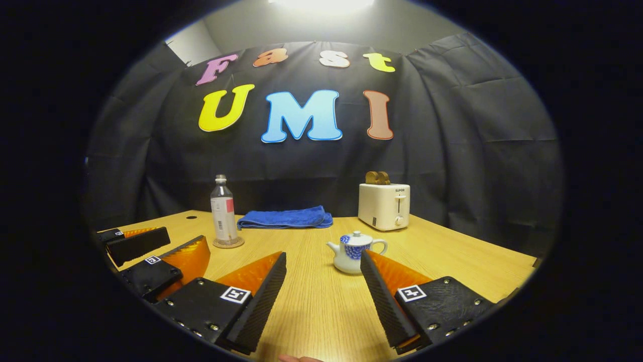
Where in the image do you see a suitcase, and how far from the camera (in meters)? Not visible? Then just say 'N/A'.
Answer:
N/A
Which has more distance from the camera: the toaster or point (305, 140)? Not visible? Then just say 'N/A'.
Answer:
The farther one is point (305, 140).
